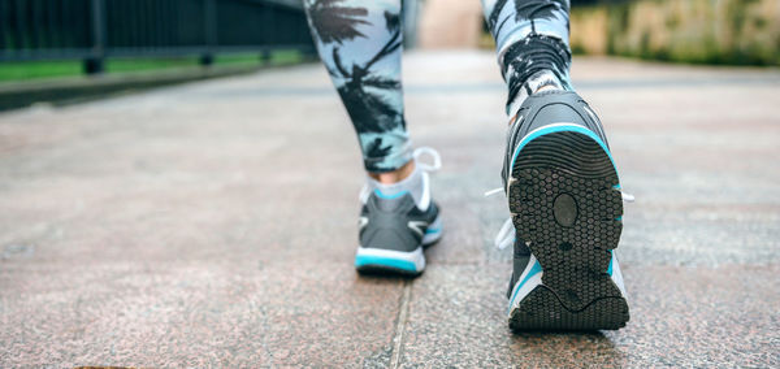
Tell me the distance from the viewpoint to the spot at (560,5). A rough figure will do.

105 centimetres

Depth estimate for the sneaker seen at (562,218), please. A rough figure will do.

90 centimetres

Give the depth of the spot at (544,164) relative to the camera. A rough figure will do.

88 centimetres

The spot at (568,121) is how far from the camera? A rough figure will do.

88 centimetres

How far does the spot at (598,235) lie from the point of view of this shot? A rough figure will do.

90 centimetres

